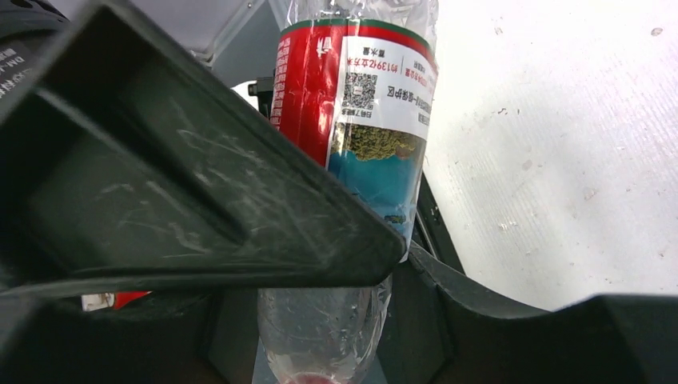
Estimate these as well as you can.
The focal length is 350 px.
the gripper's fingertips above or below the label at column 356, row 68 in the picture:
below
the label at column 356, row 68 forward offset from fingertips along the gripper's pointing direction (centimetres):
1.3
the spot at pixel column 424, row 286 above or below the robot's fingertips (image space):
below
